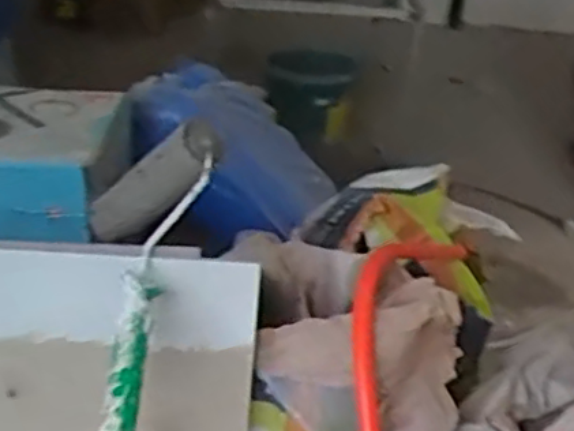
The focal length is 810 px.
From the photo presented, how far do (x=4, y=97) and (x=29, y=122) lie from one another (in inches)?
4.21

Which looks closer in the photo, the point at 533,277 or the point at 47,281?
the point at 47,281

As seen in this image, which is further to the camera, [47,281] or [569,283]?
[569,283]

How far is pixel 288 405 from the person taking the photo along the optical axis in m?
0.855

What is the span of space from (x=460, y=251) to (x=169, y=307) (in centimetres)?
48.6

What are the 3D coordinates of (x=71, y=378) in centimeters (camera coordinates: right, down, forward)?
(-22.1, 16.7, 80.9)

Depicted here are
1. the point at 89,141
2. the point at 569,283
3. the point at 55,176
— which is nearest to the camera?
the point at 55,176

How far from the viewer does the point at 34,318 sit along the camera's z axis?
77.7cm

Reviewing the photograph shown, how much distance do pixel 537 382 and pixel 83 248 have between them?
2.075 ft

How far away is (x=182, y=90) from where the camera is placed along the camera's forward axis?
1.375 meters

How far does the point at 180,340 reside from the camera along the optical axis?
80.3 cm

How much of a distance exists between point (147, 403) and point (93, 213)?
0.724ft

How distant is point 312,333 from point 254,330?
0.245 ft

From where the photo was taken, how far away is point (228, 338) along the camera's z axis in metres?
0.809

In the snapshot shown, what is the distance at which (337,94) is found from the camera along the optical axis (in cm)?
256.0

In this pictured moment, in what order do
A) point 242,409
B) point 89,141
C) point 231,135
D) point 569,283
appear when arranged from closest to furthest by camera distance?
point 242,409
point 89,141
point 231,135
point 569,283

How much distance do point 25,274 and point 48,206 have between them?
30.5 centimetres

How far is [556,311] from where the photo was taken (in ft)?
6.299

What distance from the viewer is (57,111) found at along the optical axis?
1200 mm

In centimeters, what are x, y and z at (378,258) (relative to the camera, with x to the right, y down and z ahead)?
(10.2, 4.8, 91.7)

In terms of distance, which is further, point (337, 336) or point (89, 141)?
point (89, 141)

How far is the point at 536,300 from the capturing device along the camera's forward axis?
1.933 meters

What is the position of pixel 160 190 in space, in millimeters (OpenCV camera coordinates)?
(-130, -26, 822)
